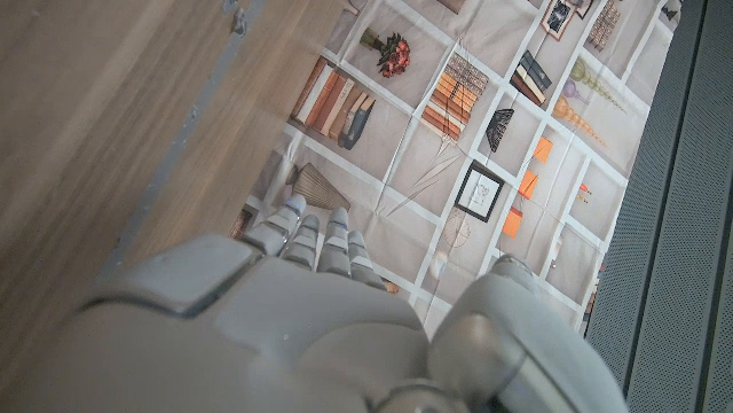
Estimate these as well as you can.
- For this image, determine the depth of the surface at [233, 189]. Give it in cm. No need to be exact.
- 37 centimeters
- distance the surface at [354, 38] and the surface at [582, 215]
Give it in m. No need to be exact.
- 0.70 meters
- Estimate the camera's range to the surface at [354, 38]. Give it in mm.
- 548 millimeters
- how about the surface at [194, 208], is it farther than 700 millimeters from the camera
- No
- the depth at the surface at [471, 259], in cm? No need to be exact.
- 60 centimeters
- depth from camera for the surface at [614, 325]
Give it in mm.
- 1117 millimeters
